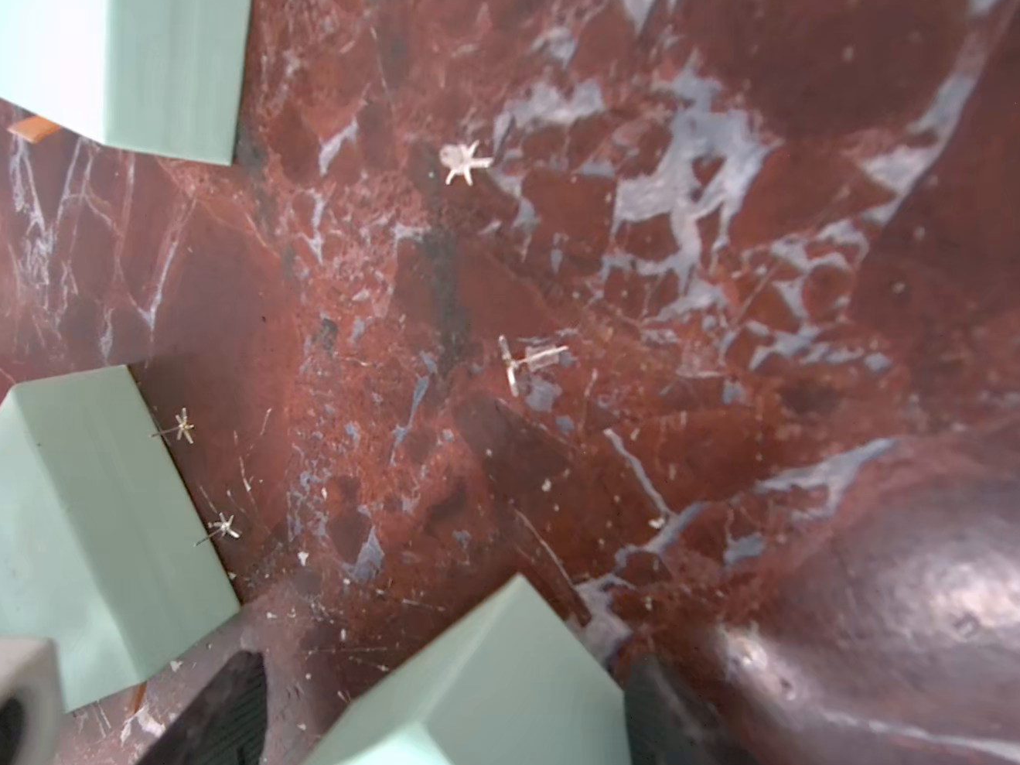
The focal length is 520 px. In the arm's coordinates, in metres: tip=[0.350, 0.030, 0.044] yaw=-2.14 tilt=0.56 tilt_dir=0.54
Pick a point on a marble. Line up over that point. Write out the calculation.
Marble: pixel (830, 205)
Going straight down, the gripper lands at: (443, 675)
Gap right in the image ≈ 0.050 m
Gap up in the image ≈ 0.077 m
Image right, in the arm's axes = (cos(yaw), sin(yaw)) = (cos(-2.14), sin(-2.14)) = (-0.539, -0.842)
Image up, in the arm's axes = (-sin(yaw), cos(yaw)) = (0.842, -0.539)
Move = gap right × image right + gap up × image up = 0.050 × (-0.539, -0.842) + 0.077 × (0.842, -0.539) = (0.038, -0.084) m
Goal = tip + move = (0.350, 0.030) + (0.038, -0.084) = (0.388, -0.054) m
Distance to move = √(0.038² + (-0.084)²) = 0.092 m
Lined up before the move (within 0.02 m)? 0.092 ≥ 0.02, so no
